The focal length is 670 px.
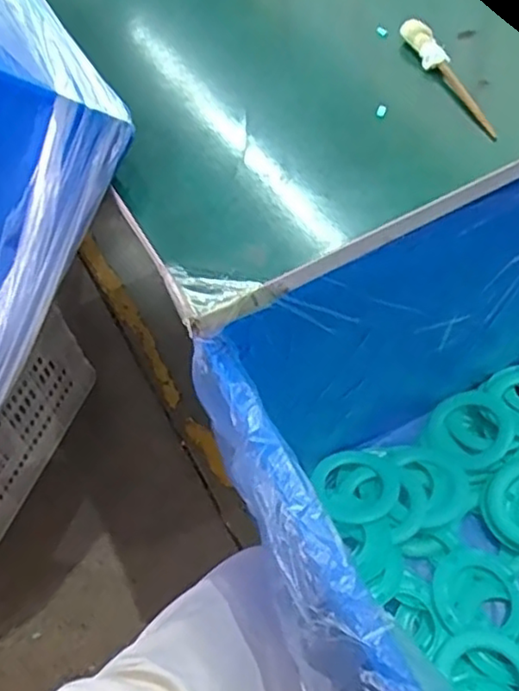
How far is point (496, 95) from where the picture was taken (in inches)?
23.11

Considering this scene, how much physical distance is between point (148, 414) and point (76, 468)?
0.17 m

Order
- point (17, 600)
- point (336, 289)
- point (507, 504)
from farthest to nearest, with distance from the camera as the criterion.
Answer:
point (17, 600) > point (507, 504) > point (336, 289)

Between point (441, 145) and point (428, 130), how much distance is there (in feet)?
0.08

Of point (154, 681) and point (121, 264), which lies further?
point (121, 264)

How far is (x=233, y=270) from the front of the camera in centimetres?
50.2

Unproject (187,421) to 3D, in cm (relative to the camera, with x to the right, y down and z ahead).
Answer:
(-13.8, 14.7, 129.6)

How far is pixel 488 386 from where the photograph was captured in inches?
34.73

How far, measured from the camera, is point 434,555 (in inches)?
30.27

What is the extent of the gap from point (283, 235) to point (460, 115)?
204 mm

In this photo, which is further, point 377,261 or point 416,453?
point 416,453

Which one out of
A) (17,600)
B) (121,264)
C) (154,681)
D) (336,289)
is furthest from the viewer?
(121,264)

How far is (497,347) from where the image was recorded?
0.85m

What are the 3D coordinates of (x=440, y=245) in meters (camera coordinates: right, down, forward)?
(0.166, -0.092, 0.620)

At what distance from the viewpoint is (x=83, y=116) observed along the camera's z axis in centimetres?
50.2

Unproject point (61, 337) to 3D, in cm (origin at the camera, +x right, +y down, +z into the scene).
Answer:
(-35.0, -1.4, 119.2)

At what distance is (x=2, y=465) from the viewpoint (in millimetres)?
1131

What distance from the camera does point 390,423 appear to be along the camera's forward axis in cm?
86.8

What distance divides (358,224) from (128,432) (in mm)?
884

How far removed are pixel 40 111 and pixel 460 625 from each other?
0.64 meters

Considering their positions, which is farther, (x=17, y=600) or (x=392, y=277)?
(x=17, y=600)

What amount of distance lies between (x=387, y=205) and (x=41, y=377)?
838mm

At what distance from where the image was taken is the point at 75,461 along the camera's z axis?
4.132 feet
